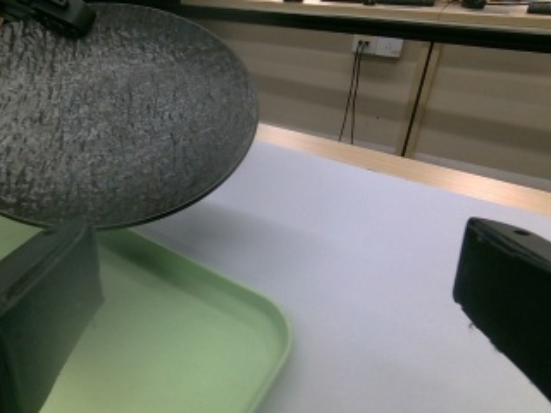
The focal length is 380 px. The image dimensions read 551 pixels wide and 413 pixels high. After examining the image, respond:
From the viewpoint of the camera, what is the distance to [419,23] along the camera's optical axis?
998 mm

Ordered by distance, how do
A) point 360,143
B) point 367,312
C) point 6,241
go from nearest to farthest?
point 367,312, point 6,241, point 360,143

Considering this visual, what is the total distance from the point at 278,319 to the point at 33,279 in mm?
184

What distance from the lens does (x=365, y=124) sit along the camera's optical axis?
1583 millimetres

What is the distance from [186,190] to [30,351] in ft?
0.58

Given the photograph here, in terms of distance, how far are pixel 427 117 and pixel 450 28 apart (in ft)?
1.76

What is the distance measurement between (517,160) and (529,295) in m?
1.60

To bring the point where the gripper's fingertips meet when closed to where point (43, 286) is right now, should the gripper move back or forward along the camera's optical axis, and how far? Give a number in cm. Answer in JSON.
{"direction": "back", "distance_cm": 4.9}

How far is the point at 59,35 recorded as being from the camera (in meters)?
0.28

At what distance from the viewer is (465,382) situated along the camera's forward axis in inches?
8.57

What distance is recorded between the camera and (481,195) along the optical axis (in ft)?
1.45

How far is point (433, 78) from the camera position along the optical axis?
1416 millimetres

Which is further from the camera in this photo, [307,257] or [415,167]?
[415,167]

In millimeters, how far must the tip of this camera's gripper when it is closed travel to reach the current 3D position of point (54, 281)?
62

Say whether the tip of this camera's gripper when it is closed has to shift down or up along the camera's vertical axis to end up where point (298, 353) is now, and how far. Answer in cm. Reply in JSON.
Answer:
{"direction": "down", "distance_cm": 8.1}

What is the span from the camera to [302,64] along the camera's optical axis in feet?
5.14

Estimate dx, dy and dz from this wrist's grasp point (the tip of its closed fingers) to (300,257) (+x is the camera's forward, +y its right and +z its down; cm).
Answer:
(18.4, 2.0, 3.3)

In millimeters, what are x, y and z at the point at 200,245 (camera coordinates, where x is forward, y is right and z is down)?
(301, -61, 32)

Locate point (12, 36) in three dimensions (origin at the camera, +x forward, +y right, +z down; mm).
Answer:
(261, -196, -127)

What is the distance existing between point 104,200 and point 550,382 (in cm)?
22.4

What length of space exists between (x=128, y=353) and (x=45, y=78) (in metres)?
0.21

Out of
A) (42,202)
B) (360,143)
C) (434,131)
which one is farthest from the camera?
(360,143)

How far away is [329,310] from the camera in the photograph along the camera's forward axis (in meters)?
0.25

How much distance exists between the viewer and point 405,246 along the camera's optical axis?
31.6 cm

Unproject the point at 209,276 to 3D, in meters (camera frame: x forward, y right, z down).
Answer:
(0.257, -0.046, 0.048)
